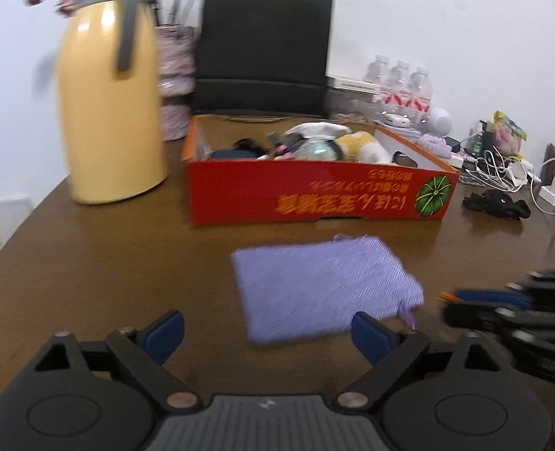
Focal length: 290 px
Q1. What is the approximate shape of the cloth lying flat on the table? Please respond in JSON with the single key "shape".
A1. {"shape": "rectangular"}

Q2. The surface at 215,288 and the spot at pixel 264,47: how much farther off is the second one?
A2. 25.9 cm

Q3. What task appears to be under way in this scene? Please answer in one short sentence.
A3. The gripper appears to be about to handle or fold the cloth on the table.

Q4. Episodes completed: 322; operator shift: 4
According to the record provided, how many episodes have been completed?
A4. 322 episodes

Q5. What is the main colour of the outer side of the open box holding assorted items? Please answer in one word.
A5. Red

